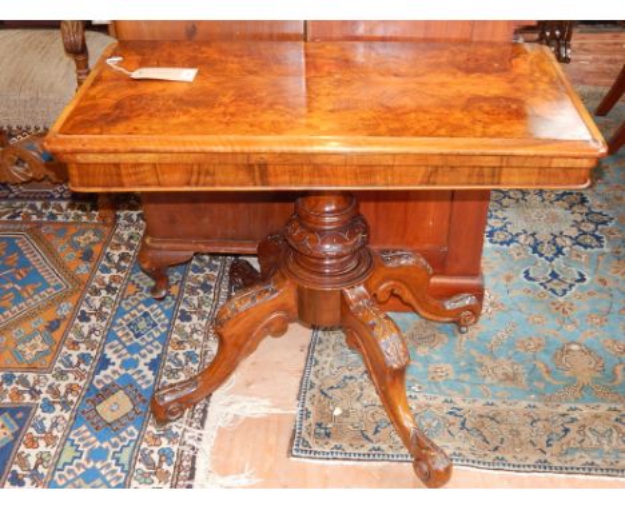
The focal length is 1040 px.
(1) Counting whichever dimension is longest, which is bigger, the table apron or the paper tag on table?
Solution: the table apron
(2) What is the Euclidean distance between the carved cabriole leg at <391, 379> and the table apron at <313, 176>?
Solution: about 0.51 meters
